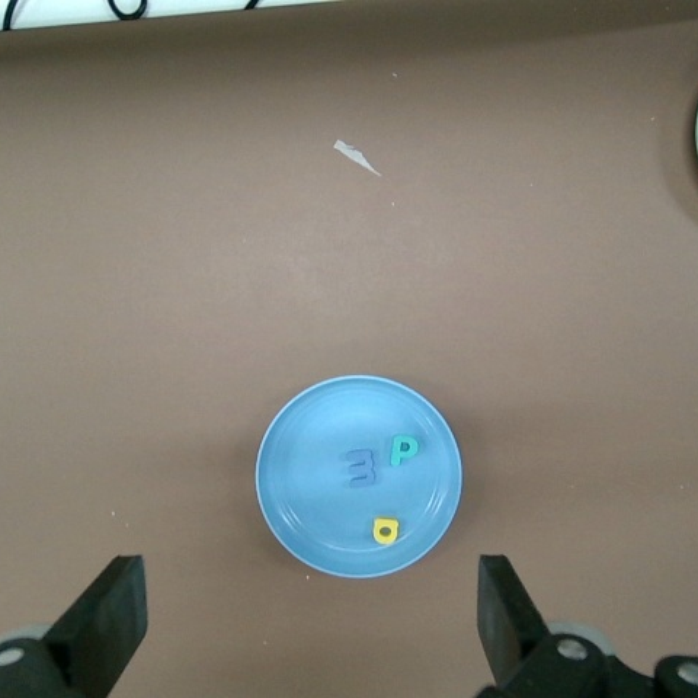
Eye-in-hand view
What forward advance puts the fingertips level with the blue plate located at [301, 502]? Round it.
About 15 inches
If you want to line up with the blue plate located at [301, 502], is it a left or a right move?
Left
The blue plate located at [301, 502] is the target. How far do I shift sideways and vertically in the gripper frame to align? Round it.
Left: 1 inch / down: 5 inches
